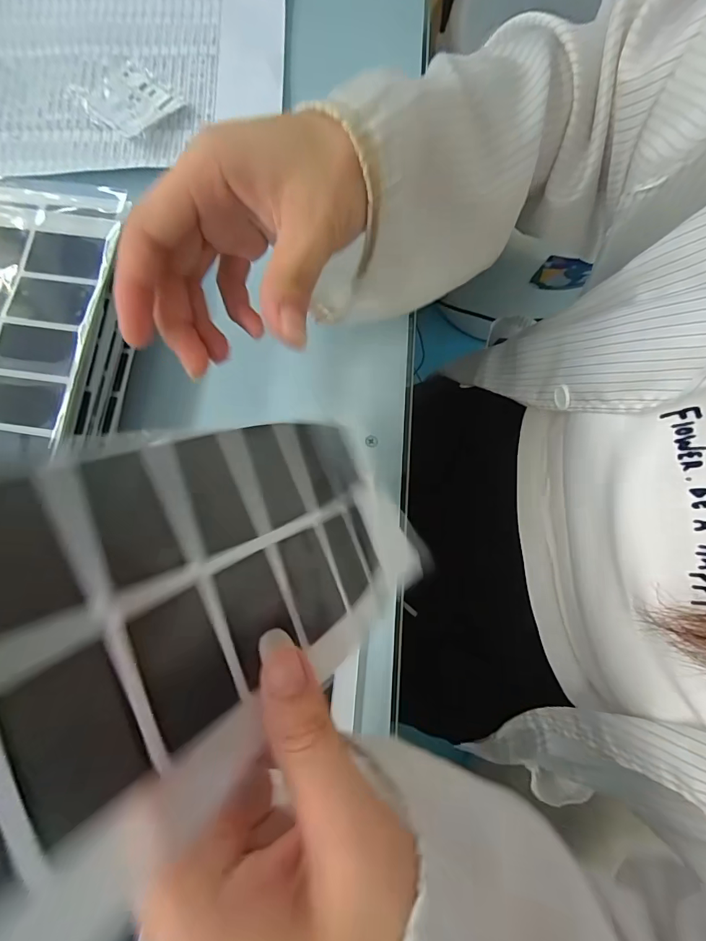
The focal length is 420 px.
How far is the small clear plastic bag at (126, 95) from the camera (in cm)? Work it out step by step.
Edge pixels: (67, 89), (186, 105)
Real span ≈ 9.2 cm
Span in pixels = √((186 - 67)² + (105 - 89)²) = 120 px
Depth = focal length × real span / span in pixels = 420 × 9.2 / 120 = 32.2 cm
